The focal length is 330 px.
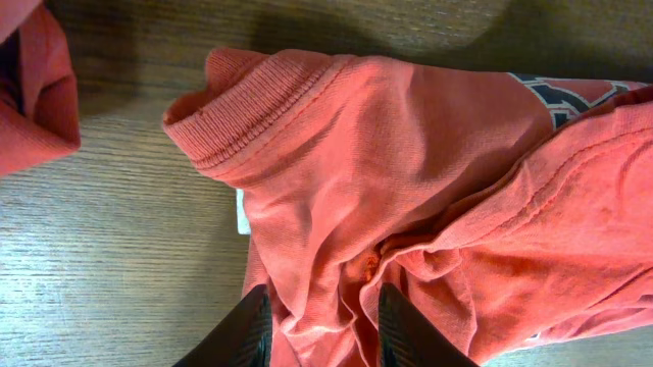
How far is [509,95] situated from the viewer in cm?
13.1

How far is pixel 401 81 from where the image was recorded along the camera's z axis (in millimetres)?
117

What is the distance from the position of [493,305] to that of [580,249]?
50mm

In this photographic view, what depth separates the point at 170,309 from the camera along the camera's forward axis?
6.06 inches

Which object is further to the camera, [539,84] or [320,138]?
[539,84]

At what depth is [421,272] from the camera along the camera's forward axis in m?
0.143

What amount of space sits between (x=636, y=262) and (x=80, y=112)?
0.266 metres

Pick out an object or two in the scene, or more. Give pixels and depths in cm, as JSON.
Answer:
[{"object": "ribbed collar", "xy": [255, 107], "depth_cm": 9.9}, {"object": "T-shirt", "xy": [409, 153], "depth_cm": 12.2}]

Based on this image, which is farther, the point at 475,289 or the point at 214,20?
the point at 475,289

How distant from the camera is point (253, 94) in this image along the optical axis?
9.8 cm

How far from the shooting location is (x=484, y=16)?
0.135 meters

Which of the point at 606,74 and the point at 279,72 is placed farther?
the point at 606,74

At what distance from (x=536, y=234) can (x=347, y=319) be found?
0.093 m

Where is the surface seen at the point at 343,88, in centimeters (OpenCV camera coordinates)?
(0.5, -3.1, 10.6)

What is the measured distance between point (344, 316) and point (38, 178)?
131mm

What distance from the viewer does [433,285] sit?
15.0cm

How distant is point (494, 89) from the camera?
13.1cm

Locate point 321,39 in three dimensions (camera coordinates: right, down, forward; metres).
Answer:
(-0.002, -0.055, 0.126)
